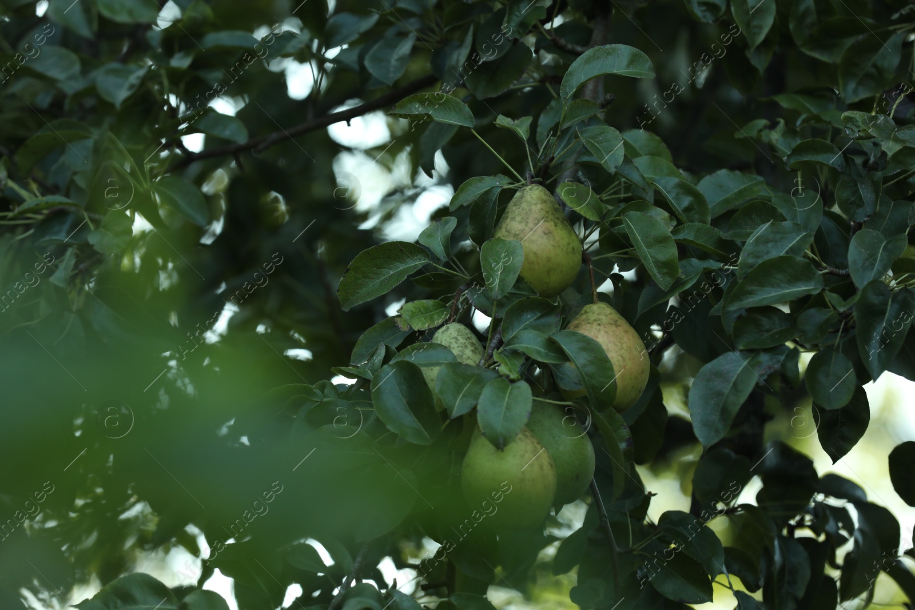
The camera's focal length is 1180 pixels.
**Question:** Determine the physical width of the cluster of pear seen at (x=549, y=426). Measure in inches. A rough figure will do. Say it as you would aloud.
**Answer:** six inches

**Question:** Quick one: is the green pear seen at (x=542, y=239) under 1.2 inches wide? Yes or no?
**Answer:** no

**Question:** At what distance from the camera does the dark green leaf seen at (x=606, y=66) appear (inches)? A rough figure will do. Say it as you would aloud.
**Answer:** thirty-two inches

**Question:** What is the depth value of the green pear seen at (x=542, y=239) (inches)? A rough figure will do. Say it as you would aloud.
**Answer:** thirty-two inches

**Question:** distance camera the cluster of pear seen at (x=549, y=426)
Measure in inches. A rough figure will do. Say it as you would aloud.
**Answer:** thirty-one inches

